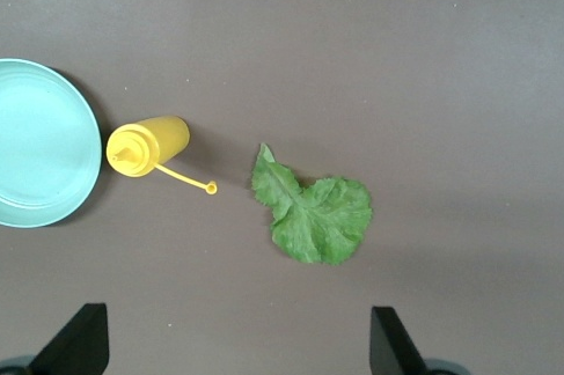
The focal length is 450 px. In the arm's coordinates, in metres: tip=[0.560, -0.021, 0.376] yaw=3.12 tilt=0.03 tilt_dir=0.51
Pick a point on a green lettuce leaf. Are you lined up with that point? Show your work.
Green lettuce leaf: at (322, 218)
Spot straight below the gripper: (269, 162)
Error right in the picture ~ 0.062 m
Error up in the picture ~ -0.068 m
Picture right, in the arm's axes = (cos(yaw), sin(yaw)) = (cos(3.12), sin(3.12)) = (-1.000, 0.022)
Picture up, in the arm's axes = (-sin(yaw), cos(yaw)) = (-0.022, -1.000)
Move = error right * picture right + error up * picture up = 0.062 * (-1.000, 0.022) + (-0.068) * (-0.022, -1.000) = (-0.061, 0.069) m
Goal = tip + move = (0.560, -0.021) + (-0.061, 0.069) = (0.499, 0.048) m
Distance to move = sqrt((-0.061)**2 + 0.069**2) = 0.092 m
Lined up (within 0.02 m)? 0.092 >= 0.02, so no
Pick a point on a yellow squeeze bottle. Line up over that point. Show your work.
Yellow squeeze bottle: at (145, 145)
Spot straight below the gripper: (269, 162)
Error right in the picture ~ -0.104 m
Error up in the picture ~ 0.039 m
Picture right, in the arm's axes = (cos(yaw), sin(yaw)) = (cos(3.12), sin(3.12)) = (-1.000, 0.022)
Picture up, in the arm's axes = (-sin(yaw), cos(yaw)) = (-0.022, -1.000)
Move = error right * picture right + error up * picture up = -0.104 * (-1.000, 0.022) + 0.039 * (-0.022, -1.000) = (0.103, -0.041) m
Goal = tip + move = (0.560, -0.021) + (0.103, -0.041) = (0.663, -0.062) m
Distance to move = sqrt(0.103**2 + (-0.041)**2) = 0.111 m
Lined up before the move (within 0.02 m)? 0.111 >= 0.02, so no
